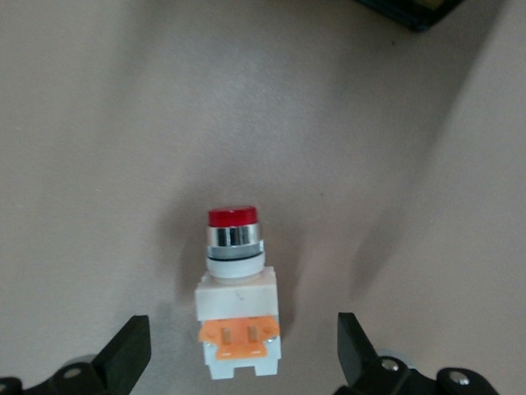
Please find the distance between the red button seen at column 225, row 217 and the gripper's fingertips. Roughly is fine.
6 cm
